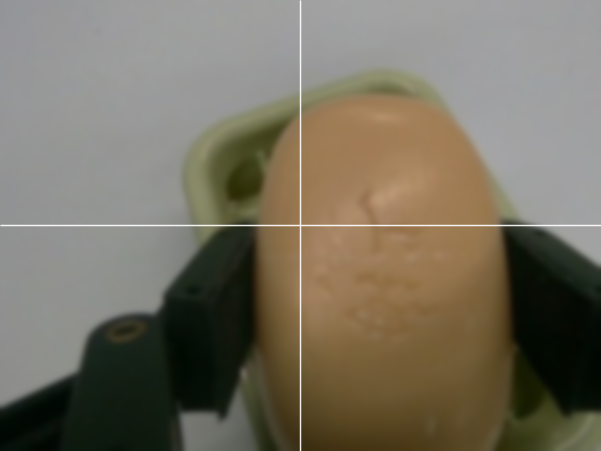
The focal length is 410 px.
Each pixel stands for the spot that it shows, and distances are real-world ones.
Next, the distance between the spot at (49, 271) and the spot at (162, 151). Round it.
~2 in.
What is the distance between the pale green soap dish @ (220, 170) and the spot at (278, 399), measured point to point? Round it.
~3 in.
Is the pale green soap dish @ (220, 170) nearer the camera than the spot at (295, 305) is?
No.
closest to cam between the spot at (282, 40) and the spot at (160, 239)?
The spot at (160, 239).
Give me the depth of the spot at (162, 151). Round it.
~7 in.
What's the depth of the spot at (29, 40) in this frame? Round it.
~8 in.
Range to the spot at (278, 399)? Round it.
~3 in.
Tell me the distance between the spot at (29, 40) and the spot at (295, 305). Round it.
~8 in.
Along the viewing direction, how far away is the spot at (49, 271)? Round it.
~6 in.
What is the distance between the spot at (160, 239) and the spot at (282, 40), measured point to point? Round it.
~4 in.
